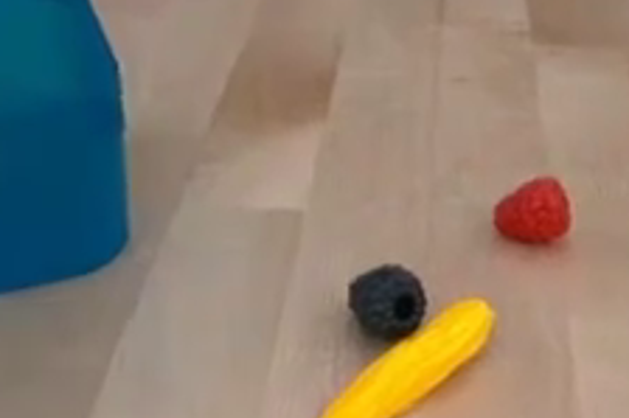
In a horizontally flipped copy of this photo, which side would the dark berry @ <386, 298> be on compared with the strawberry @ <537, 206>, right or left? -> right
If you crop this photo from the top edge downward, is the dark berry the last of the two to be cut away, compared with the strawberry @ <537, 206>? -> yes
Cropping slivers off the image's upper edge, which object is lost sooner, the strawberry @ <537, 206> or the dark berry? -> the strawberry
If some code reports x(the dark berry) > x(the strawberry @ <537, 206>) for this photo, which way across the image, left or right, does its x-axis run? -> left
